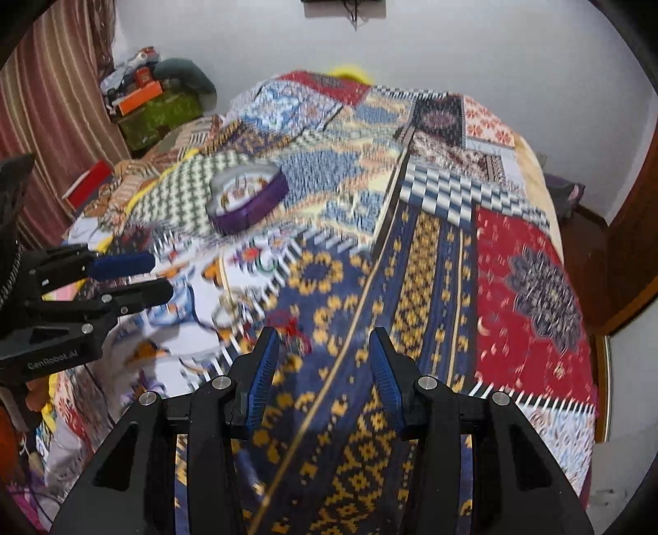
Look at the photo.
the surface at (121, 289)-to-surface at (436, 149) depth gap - 24.1 centimetres.
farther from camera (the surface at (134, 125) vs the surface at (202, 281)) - The surface at (134, 125).
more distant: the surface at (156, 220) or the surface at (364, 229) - The surface at (156, 220).
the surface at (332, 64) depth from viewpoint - 102.9 centimetres.
